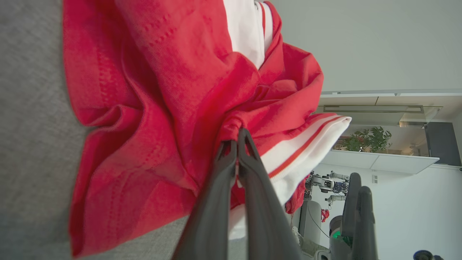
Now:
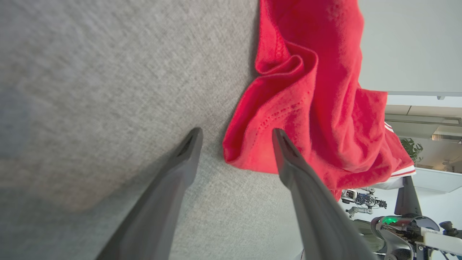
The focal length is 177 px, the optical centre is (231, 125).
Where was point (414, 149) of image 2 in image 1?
[384, 136]
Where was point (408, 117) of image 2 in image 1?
[376, 107]
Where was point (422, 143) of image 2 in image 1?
[390, 130]
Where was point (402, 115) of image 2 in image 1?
[371, 105]
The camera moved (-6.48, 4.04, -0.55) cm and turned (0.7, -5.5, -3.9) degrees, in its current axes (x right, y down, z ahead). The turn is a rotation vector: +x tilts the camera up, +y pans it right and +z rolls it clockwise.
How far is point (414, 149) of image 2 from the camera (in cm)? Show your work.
Same point in image 1: (384, 136)
Lens distortion: too large to triangulate
Depth by eye: about 333.2 cm
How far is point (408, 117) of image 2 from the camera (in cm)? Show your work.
Same point in image 1: (376, 107)
Lens distortion: too large to triangulate
Depth by eye: about 309.9 cm
